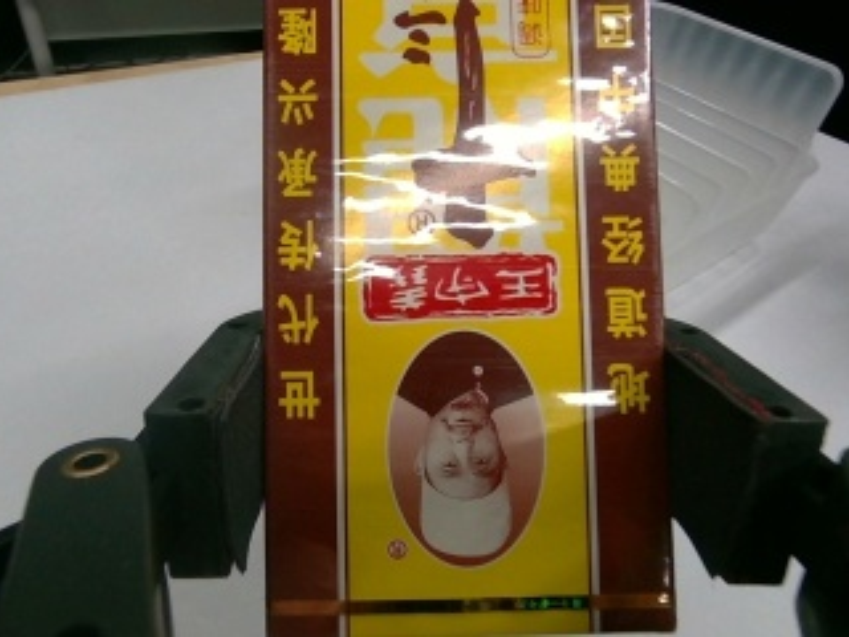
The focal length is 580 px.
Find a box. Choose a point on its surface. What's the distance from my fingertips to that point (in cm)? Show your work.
Where the fingertips would meet: pixel (447, 357), depth: about 11.4 cm
Box: pixel (470, 521), depth: about 8.1 cm
Forward = object depth - fingertip depth = 8.1 - 11.4 = -3.3 cm
Right of the fingertips: about 0.1 cm
Down from the fingertips: about 2.1 cm
Distance = sqrt(forward^2 + right^2 + down^2) = sqrt((-3.3)^2 + 0.1^2 + 2.1^2) = 3.9 cm
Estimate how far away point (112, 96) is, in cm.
36.4
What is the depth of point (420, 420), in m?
0.08
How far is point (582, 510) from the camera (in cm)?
8.1
